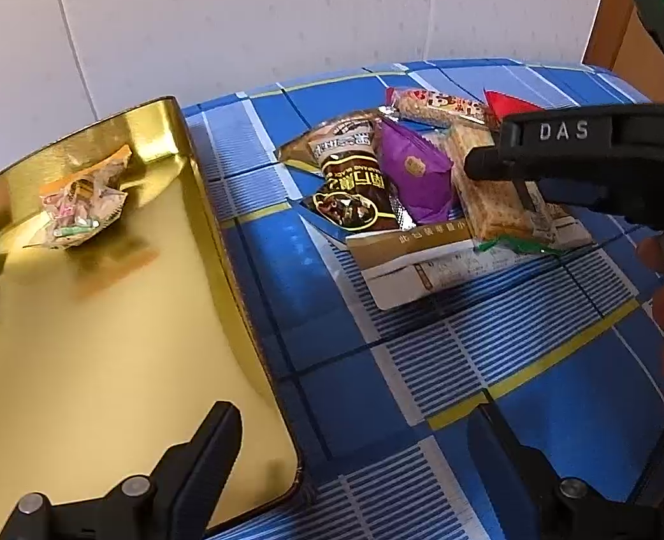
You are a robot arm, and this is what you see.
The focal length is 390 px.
From the camera's point of view, is the surface at x=440, y=248 more than 41 centimeters away?
Answer:
nope
Depth reading at the surface at x=60, y=338? Round it.
Answer:
about 19 centimeters
Give a pixel on the gold tin box, and its distance along the optical axis in centimeters.
Answer:
x=58, y=368, 18 centimeters
Find a tan-white bag. Give the pixel, then the depth in centimeters.
Answer:
x=420, y=254, 19 centimeters
am i right that the surface at x=170, y=190 is further from camera than the brown chocolate wrapper
Answer:
yep
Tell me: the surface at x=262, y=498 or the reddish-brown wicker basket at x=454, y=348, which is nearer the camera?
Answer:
not in the image
